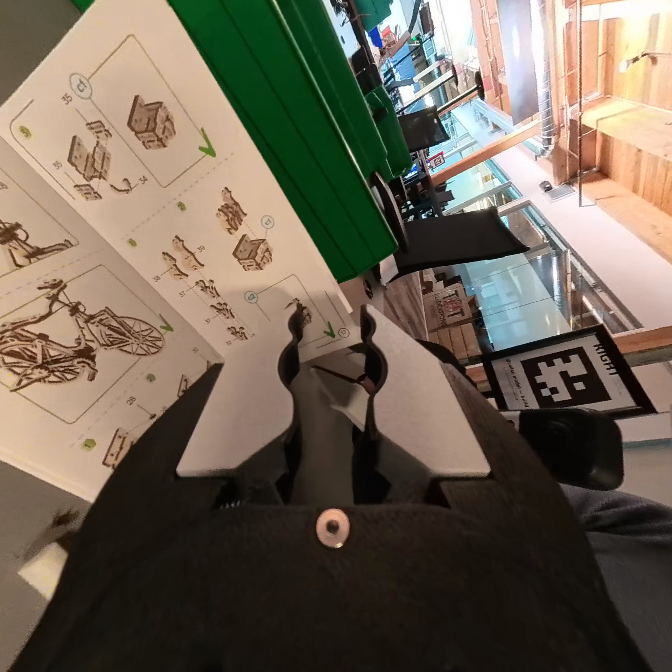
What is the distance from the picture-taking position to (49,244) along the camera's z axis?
11.3cm

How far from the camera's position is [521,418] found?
20.3 centimetres

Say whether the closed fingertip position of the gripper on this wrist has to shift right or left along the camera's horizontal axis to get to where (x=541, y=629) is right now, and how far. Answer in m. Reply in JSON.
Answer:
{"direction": "right", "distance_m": 0.029}

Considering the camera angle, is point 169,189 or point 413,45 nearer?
point 169,189

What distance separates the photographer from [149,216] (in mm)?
134

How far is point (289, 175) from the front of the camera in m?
0.22

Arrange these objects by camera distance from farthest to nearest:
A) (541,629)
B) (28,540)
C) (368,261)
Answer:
(368,261) > (28,540) > (541,629)

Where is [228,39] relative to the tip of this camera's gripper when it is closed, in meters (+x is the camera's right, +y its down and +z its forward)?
(-0.062, -0.155, 0.010)

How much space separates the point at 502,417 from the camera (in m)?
0.08

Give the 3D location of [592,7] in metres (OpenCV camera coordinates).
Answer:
(3.132, -4.012, 3.440)

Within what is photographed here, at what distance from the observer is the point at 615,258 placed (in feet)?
13.00

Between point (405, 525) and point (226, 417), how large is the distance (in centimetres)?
5.0

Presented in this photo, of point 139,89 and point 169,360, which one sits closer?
point 139,89

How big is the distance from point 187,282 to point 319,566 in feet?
0.48

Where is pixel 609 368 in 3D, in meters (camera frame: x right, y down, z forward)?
(0.701, 0.083, 0.722)

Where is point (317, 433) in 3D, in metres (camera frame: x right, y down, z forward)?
(-0.016, 0.085, 0.245)

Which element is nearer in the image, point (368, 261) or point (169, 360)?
point (169, 360)

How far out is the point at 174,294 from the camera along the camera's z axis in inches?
6.11

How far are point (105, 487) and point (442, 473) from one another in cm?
7.3

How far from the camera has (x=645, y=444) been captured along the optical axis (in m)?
2.65

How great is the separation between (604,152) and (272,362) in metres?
7.25

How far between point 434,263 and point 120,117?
37.61 inches

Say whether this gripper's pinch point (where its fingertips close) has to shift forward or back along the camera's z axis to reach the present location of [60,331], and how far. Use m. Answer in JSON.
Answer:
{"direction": "back", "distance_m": 0.044}

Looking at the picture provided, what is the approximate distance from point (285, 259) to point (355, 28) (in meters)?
4.03

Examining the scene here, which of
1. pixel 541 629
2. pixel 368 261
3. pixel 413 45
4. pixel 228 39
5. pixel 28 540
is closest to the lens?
pixel 541 629

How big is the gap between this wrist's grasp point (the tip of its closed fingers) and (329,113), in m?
0.13

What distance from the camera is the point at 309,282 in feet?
0.50
